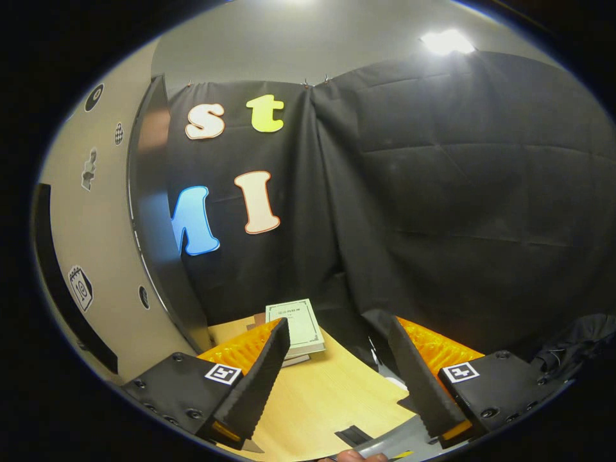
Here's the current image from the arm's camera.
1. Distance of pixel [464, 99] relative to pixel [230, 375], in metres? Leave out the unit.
0.880
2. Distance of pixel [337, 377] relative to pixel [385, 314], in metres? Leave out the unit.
0.473
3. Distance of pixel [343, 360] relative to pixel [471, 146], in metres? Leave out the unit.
0.864
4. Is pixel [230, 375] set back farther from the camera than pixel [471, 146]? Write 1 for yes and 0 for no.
0
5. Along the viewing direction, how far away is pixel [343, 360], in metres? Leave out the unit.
0.495
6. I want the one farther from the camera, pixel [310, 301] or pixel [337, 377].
pixel [310, 301]
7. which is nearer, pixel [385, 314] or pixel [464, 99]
pixel [464, 99]
